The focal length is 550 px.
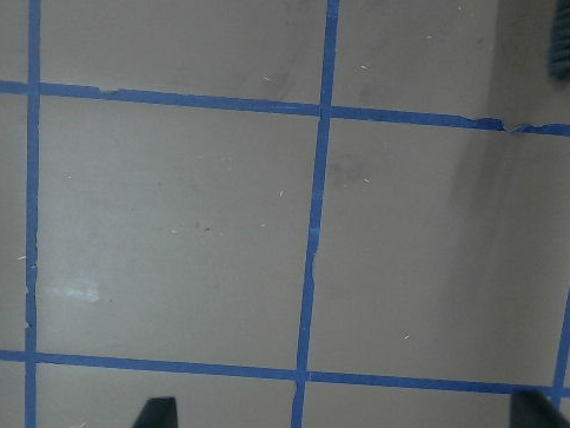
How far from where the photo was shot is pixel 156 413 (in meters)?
0.136

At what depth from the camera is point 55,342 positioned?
501mm

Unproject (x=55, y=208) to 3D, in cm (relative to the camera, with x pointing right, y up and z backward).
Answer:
(-19.8, 0.5, -47.8)

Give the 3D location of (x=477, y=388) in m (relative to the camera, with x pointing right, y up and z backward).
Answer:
(0.178, -0.162, -0.503)

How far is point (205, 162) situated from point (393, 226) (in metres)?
0.173

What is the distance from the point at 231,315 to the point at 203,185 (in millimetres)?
119

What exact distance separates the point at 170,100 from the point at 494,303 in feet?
1.100

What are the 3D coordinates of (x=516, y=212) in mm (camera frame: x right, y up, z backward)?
(202, 1, -474)

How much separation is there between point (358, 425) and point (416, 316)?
118mm

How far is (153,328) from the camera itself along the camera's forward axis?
1.631 feet

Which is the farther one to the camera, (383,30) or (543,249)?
(543,249)

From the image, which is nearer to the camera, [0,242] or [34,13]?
[34,13]

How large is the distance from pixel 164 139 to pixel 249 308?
6.51 inches

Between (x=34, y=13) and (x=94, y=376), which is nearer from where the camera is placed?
(x=34, y=13)

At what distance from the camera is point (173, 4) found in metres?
0.447

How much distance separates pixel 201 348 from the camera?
1.641 ft

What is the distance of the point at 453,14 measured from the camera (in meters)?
0.445

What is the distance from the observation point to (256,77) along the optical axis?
456 mm

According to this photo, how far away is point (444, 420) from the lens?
1.672 ft

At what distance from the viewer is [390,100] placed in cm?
45.8

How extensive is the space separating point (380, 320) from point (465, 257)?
0.094m
